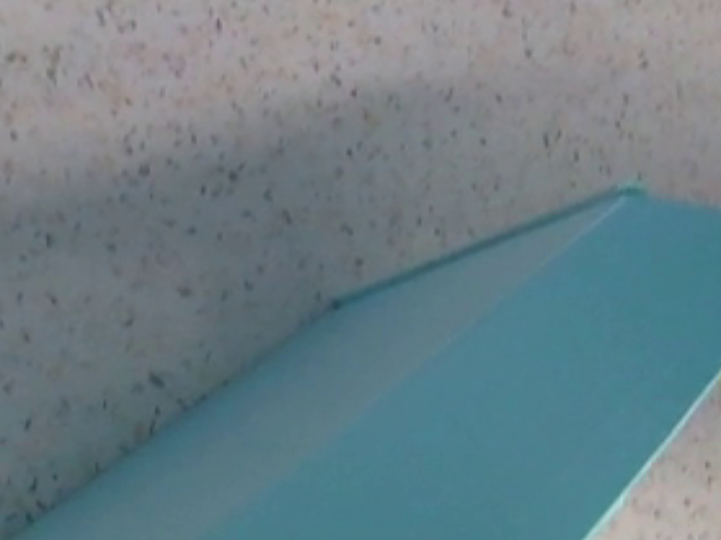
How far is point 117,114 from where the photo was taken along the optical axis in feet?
0.89

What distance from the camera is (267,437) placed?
0.602ft

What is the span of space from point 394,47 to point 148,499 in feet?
0.70

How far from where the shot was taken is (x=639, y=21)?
0.46m

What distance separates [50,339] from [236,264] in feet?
0.20

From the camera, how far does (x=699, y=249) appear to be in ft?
0.69

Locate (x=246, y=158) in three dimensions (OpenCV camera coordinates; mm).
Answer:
(-34, -33, 296)

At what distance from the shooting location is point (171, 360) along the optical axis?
0.26 m

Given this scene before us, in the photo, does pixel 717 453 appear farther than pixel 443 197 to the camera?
Yes

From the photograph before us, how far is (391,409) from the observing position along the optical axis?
166mm

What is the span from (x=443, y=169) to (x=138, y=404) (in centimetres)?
14.6

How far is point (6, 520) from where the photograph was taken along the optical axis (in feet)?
0.73

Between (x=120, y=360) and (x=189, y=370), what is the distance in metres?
0.02

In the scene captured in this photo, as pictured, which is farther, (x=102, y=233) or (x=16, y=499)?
(x=102, y=233)

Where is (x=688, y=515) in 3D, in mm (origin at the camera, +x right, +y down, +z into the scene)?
(112, 85, 375)

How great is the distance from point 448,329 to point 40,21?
0.485ft

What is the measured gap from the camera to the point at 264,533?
140mm

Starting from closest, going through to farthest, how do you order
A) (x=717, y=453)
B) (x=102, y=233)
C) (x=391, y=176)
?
(x=102, y=233)
(x=391, y=176)
(x=717, y=453)

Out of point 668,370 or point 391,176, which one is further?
point 391,176

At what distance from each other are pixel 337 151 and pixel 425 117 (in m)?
0.04

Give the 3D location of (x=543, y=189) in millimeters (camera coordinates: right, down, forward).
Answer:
(65, -29, 379)

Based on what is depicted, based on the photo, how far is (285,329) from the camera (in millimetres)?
287

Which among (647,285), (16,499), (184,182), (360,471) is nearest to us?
(360,471)
